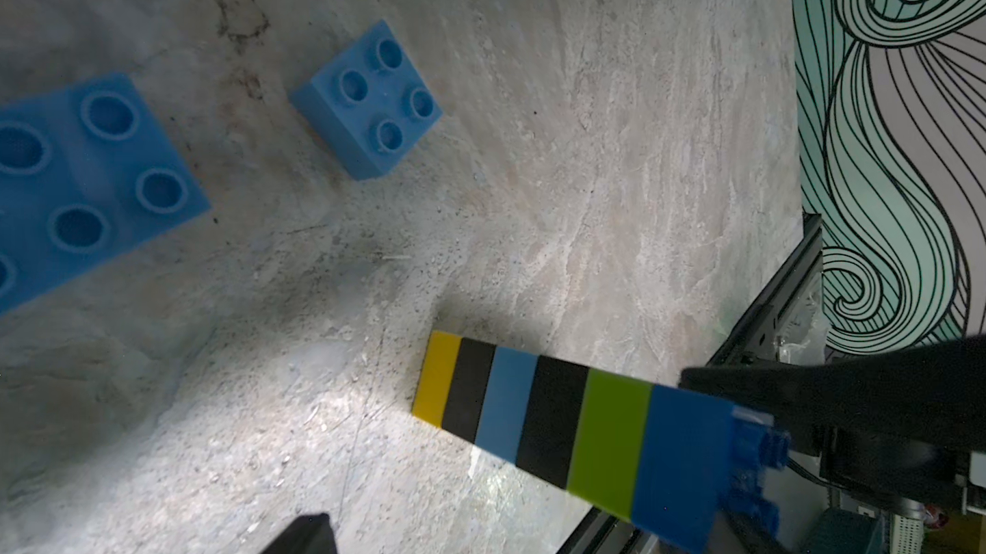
[request] Does nudging the long blue brick seen at column 12, row 196 toward the right edge of the picture mean closing in on the square blue brick seen at column 369, row 101 sideways?
[1] yes
[2] no
[reply] [1] yes
[request] In a copy of this image mirrored top-to-bottom, is the long blue brick seen at column 12, row 196 to the left or right of the square blue brick seen at column 369, row 101?
[1] right
[2] left
[reply] [2] left
